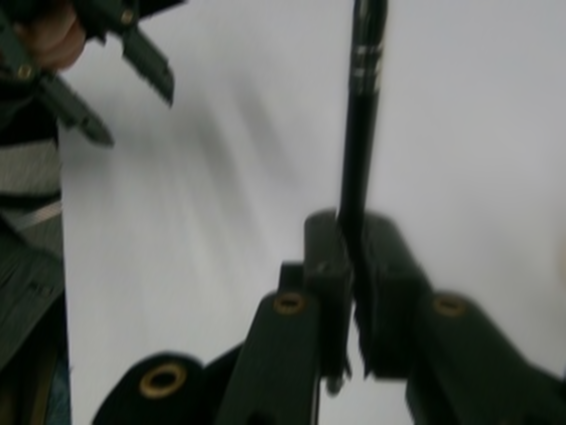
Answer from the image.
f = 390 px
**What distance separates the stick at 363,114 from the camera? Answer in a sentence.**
From the viewpoint of this photo, the stick at 363,114 is 0.081 m away.

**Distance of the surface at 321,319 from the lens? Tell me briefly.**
The surface at 321,319 is at a depth of 0.073 m.

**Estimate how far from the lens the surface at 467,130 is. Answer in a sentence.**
The surface at 467,130 lies at roughly 0.287 m from the camera.

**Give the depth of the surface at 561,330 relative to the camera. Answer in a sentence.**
The camera sees the surface at 561,330 at a depth of 0.199 m.

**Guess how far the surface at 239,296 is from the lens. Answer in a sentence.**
Along the camera's viewing axis, the surface at 239,296 is 0.261 m out.

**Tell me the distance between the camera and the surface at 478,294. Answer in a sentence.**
In this image, the depth of the surface at 478,294 is roughly 0.220 m.

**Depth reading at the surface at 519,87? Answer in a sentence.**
From where the picture was taken, the surface at 519,87 is about 0.297 m away.

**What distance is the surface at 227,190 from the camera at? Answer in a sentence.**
The distance between the lens and the surface at 227,190 is 0.315 m.

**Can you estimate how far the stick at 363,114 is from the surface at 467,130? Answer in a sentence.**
The surface at 467,130 and the stick at 363,114 sit about 0.245 m from each other.

